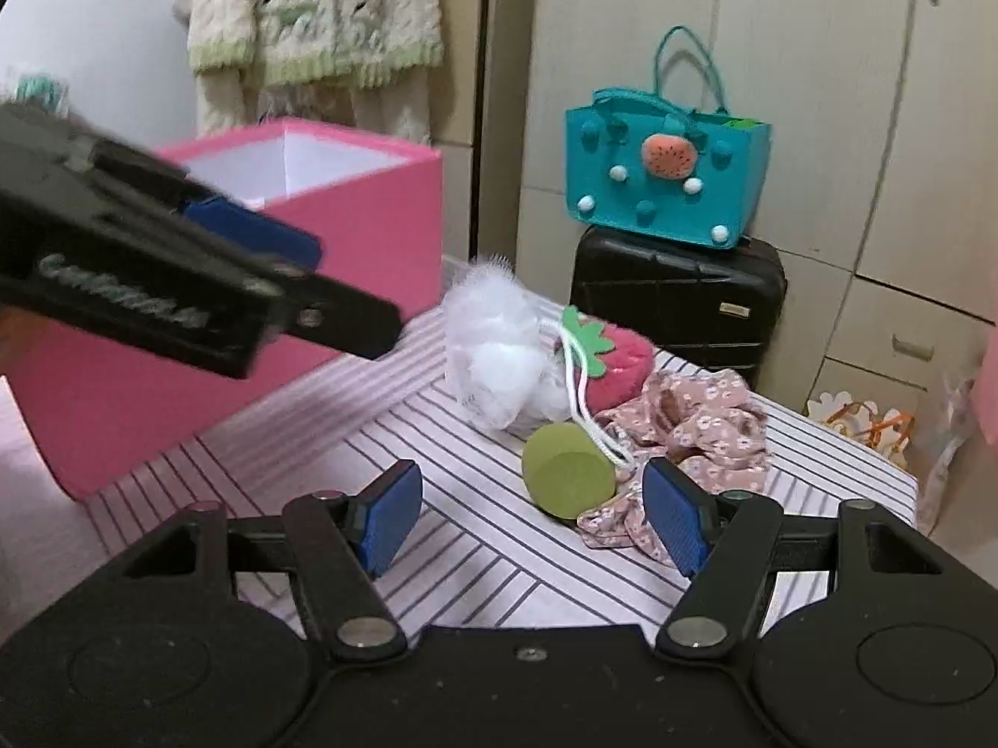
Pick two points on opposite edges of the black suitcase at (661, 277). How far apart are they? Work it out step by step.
Physical span ≈ 34.5 cm
Endpoints: (578, 247), (777, 320)
Span in pixels = √((777 - 578)² + (320 - 247)²) = 212 px
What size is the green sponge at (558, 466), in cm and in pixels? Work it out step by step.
Physical span ≈ 4.2 cm
Endpoints: (531, 435), (594, 507)
Span in pixels = √((594 - 531)² + (507 - 435)²) = 96 px
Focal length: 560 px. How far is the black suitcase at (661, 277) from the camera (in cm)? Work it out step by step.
Distance from the camera = focal length × physical span / span in pixels = 560 × 34.5 / 212 = 91.1 cm
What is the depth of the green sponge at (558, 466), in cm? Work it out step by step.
Distance from the camera = focal length × physical span / span in pixels = 560 × 4.2 / 96 = 24.5 cm
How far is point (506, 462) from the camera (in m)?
0.270
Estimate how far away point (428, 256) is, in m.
0.366
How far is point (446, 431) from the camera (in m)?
0.286
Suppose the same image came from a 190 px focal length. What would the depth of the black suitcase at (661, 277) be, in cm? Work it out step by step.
Distance from the camera = focal length × physical span / span in pixels = 190 × 34.5 / 212 = 30.9 cm
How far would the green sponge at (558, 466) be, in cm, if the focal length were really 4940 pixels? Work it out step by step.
Distance from the camera = focal length × physical span / span in pixels = 4940 × 4.2 / 96 = 216.1 cm
